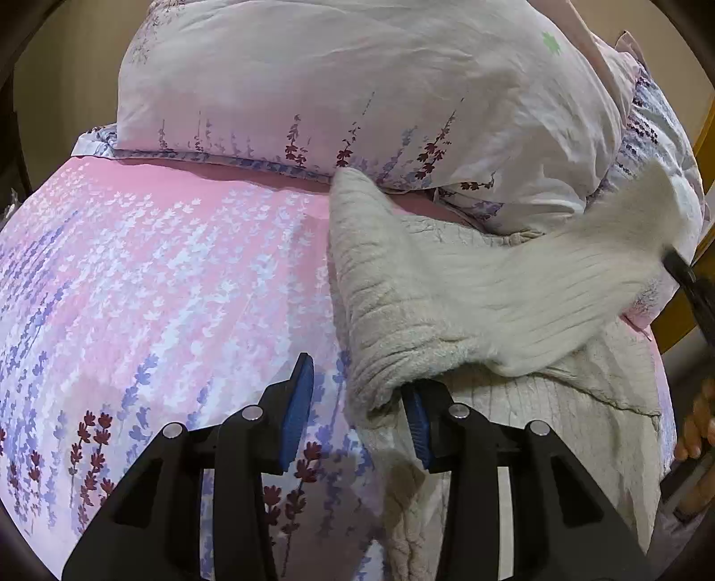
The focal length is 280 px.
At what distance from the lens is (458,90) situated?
0.135 meters

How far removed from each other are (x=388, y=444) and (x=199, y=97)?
232 millimetres

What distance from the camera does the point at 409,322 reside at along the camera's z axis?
0.286 feet

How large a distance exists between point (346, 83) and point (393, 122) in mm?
41

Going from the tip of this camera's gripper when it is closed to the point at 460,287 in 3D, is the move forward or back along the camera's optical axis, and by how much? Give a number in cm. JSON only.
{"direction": "forward", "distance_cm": 4.4}

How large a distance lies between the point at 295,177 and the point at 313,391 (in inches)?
6.52

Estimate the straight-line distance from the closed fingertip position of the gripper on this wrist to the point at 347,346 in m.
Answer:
0.012

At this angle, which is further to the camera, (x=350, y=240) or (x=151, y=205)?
(x=151, y=205)

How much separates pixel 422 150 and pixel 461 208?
0.079 meters

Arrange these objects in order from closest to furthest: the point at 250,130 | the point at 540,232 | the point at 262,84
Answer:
the point at 262,84 < the point at 250,130 < the point at 540,232

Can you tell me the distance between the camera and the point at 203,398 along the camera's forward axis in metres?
0.100

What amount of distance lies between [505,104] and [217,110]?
197 millimetres

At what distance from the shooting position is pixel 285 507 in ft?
0.276

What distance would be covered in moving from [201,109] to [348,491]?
239mm

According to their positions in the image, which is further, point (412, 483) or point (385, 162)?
point (385, 162)

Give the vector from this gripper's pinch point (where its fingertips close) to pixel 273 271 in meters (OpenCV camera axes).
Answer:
(-0.046, -0.047, 0.020)

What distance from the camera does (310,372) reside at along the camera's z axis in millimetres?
112

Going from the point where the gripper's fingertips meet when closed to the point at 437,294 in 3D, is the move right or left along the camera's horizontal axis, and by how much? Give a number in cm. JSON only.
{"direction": "right", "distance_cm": 3.0}

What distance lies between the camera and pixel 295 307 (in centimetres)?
14.2

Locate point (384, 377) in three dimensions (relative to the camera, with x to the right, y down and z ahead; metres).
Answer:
(0.009, 0.026, 0.084)

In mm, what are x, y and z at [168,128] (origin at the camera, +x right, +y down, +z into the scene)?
(-143, -126, 148)

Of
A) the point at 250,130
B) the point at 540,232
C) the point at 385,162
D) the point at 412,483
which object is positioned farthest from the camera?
the point at 540,232

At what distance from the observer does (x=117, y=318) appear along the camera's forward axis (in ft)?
0.333

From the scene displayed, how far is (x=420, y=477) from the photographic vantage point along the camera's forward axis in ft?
0.319

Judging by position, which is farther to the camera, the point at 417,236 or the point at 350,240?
the point at 417,236

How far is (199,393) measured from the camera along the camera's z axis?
0.101 metres

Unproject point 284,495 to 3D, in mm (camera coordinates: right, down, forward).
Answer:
(-29, 82, 87)
